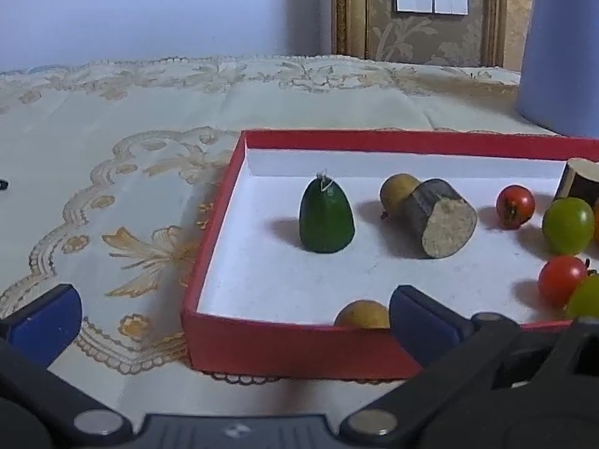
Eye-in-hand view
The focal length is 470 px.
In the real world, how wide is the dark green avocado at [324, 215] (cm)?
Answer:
2.9
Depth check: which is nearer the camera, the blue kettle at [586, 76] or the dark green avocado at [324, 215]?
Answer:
dark green avocado
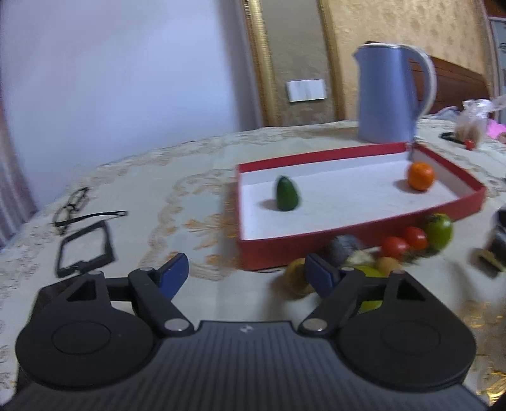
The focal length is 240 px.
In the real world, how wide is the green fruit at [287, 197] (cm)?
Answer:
2.5
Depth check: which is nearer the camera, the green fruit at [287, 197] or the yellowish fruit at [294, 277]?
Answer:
yellowish fruit
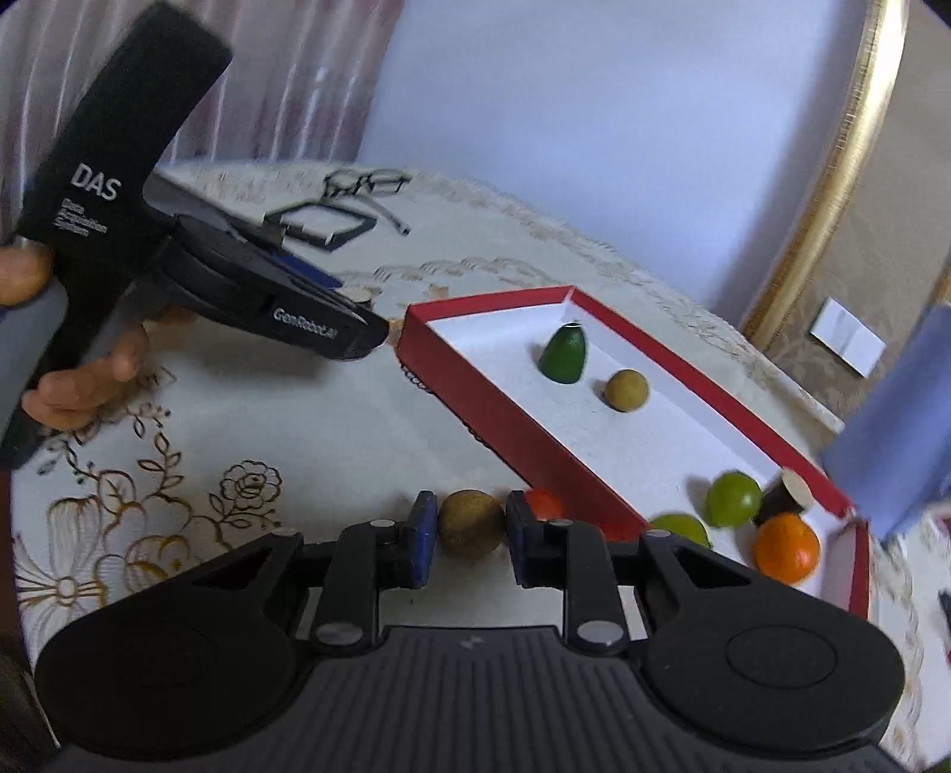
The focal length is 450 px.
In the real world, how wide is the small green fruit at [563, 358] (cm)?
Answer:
2.8
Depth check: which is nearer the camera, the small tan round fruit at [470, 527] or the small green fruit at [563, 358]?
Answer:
small tan round fruit
